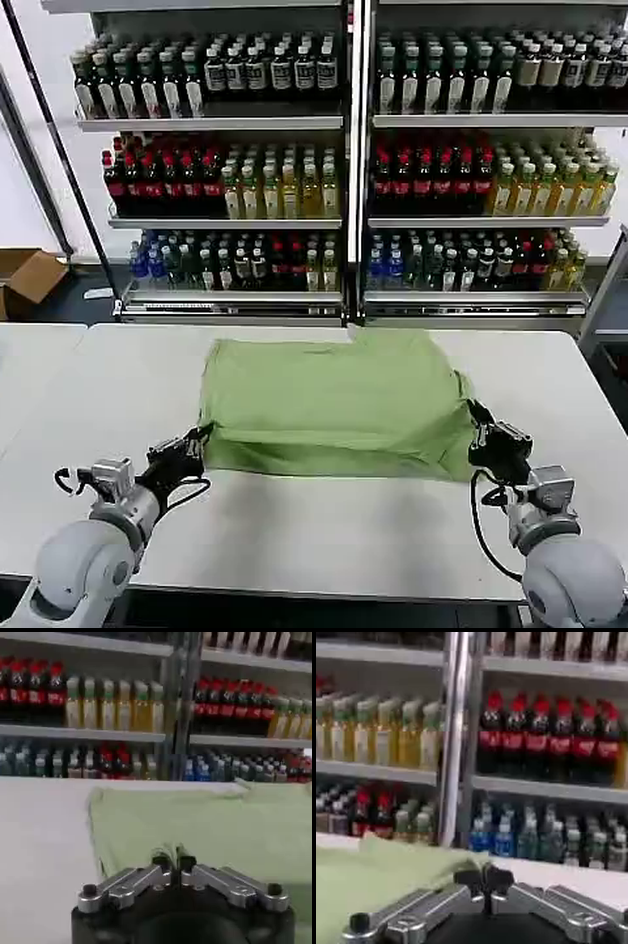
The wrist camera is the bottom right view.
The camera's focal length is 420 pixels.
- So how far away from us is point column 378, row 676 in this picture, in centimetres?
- about 156.3 centimetres
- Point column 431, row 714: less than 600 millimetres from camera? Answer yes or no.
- no
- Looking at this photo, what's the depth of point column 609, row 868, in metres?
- about 1.304 metres
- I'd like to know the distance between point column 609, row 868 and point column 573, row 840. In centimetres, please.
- about 14.6 centimetres
